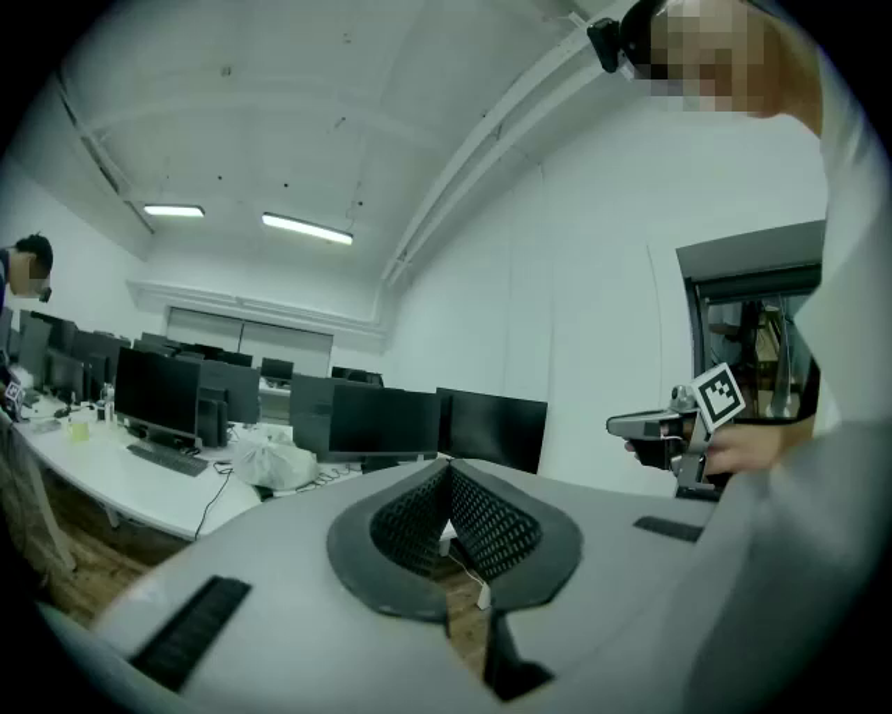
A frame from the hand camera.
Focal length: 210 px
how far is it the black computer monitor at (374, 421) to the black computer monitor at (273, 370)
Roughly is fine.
3164 mm
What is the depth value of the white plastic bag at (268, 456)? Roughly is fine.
603 mm
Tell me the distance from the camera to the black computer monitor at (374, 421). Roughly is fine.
931 mm
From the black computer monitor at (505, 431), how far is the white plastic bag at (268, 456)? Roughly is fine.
1006 mm
